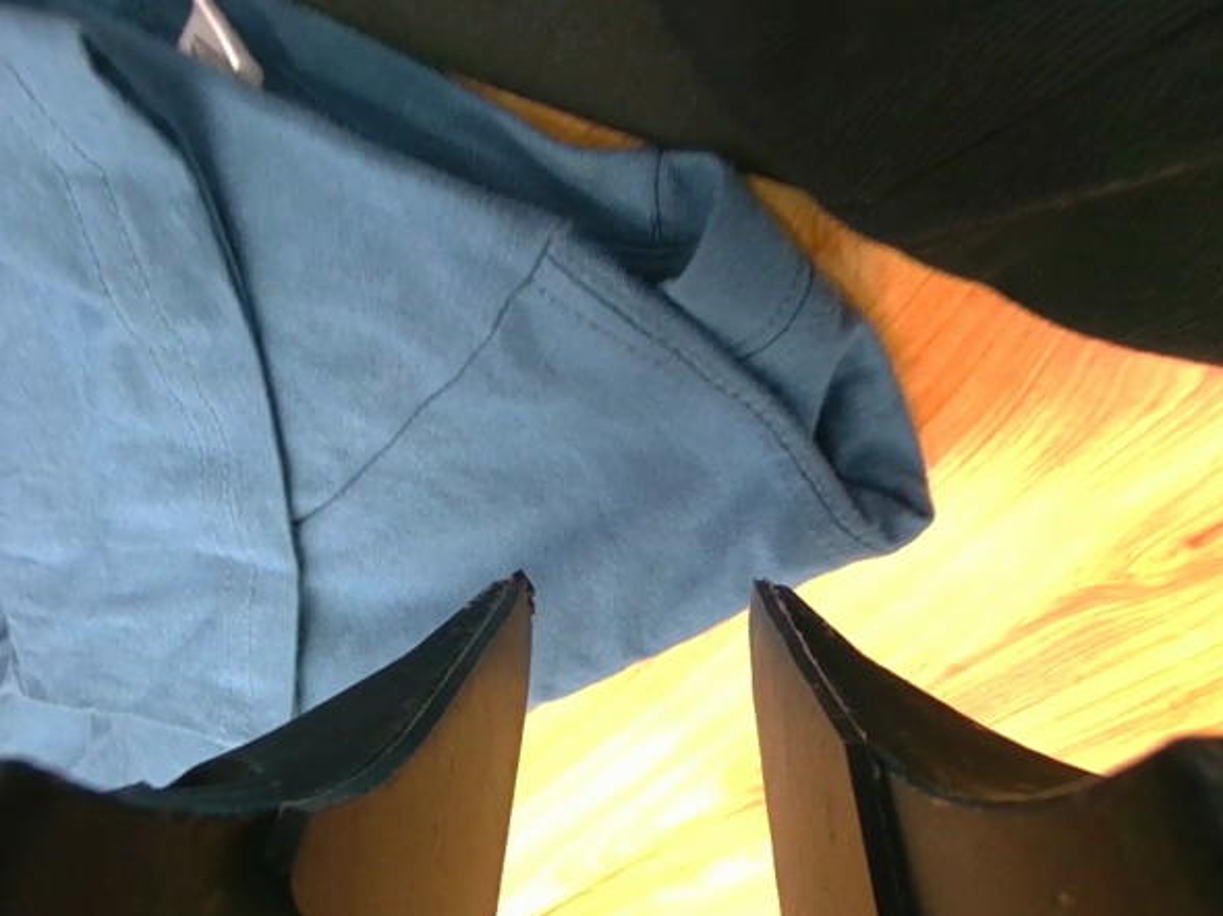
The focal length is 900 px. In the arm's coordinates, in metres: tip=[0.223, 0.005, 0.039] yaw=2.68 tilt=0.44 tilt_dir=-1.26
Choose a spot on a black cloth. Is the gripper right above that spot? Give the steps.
Black cloth: pixel (1192, 249)
Where the gripper would land: (677, 518)
Offset right in the picture ≈ 0.068 m
Offset up in the picture ≈ 0.061 m
Picture right, in the arm's axes = (cos(yaw), sin(yaw)) = (cos(2.68), sin(2.68)) = (-0.895, 0.445)
Picture up, in the arm's axes = (-sin(yaw), cos(yaw)) = (-0.445, -0.895)
Move = offset right × picture right + offset up × picture up = 0.068 × (-0.895, 0.445) + 0.061 × (-0.445, -0.895) = (-0.088, -0.024) m
Goal = tip + move = (0.223, 0.005) + (-0.088, -0.024) = (0.135, -0.019) m
Distance to move = √((-0.088)² + (-0.024)²) = 0.091 m
Lined up (within 0.02 m)? 0.091 ≥ 0.02, so no
